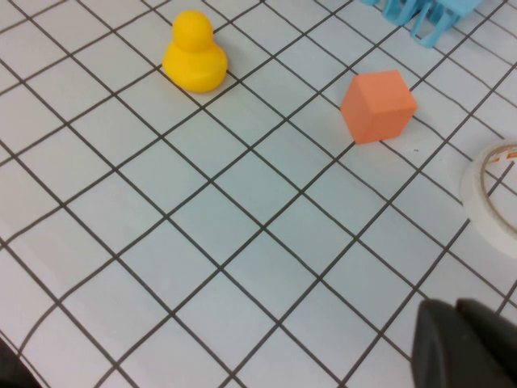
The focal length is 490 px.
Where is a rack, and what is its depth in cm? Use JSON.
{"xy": [429, 17], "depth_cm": 45.4}
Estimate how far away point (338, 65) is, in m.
0.414
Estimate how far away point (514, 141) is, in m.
0.379
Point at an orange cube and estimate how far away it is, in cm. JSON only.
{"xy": [378, 104], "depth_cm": 34.7}
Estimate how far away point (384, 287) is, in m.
0.319
